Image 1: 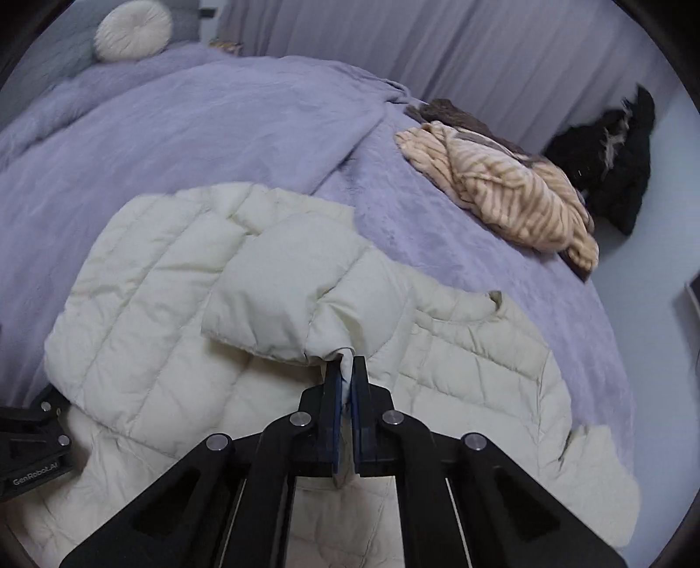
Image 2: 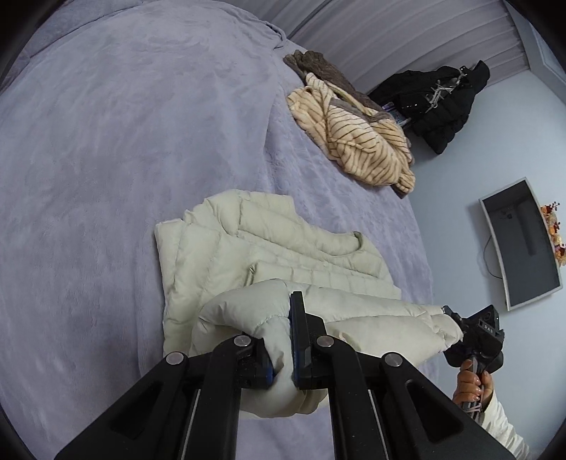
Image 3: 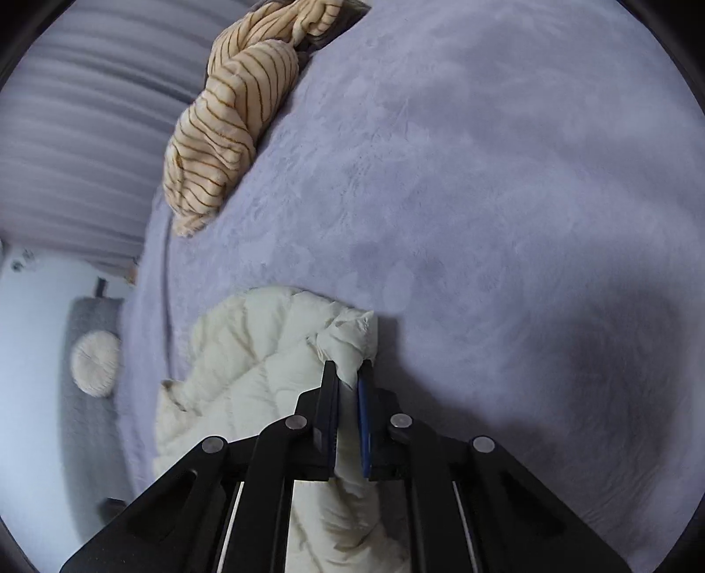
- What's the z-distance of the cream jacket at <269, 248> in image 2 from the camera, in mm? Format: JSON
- {"result_mm": 271}
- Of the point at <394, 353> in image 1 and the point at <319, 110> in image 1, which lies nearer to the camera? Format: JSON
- {"result": "point at <394, 353> in image 1"}
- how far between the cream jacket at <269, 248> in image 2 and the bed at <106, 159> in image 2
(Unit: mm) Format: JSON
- {"result_mm": 237}
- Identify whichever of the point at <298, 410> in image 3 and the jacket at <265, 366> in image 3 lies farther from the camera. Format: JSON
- {"result": "jacket at <265, 366> in image 3"}
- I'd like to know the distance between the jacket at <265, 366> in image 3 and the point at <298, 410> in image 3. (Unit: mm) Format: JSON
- {"result_mm": 59}
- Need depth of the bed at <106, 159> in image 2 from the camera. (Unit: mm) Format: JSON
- {"result_mm": 178}
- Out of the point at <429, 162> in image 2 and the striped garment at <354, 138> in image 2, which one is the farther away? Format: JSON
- {"result": "point at <429, 162> in image 2"}
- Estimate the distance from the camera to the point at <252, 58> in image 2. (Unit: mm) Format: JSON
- {"result_mm": 435}
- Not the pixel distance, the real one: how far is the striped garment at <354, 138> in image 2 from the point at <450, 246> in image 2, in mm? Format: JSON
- {"result_mm": 1185}
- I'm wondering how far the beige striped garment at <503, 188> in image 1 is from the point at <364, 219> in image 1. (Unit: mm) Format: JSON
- {"result_mm": 274}
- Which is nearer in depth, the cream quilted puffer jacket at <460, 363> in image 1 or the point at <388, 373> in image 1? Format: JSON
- {"result": "point at <388, 373> in image 1"}
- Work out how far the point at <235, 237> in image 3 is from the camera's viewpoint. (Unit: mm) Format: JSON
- {"result_mm": 265}
